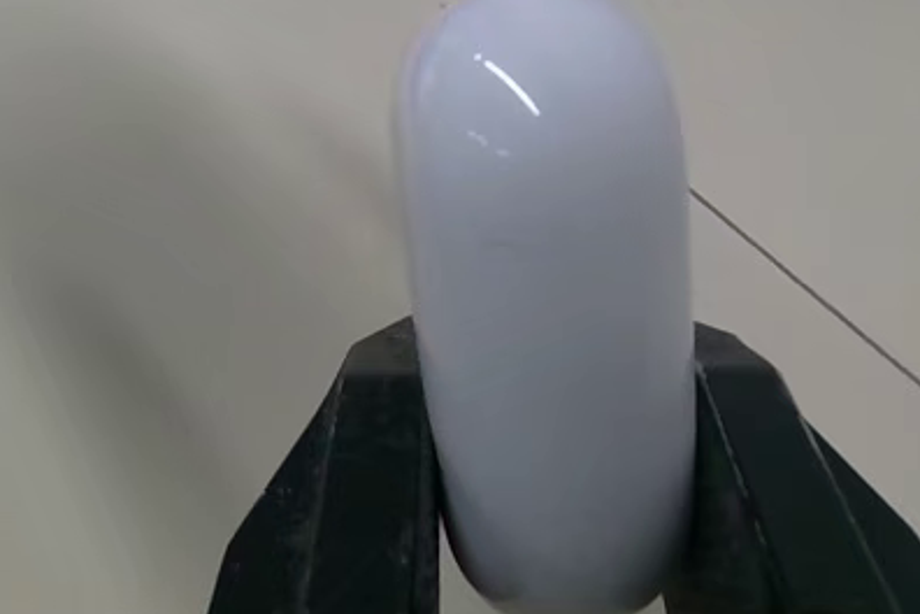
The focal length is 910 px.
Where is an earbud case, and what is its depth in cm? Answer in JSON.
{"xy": [544, 226], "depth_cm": 6.3}
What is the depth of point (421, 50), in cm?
7.0
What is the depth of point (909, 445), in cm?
19.7
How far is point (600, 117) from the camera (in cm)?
6.4
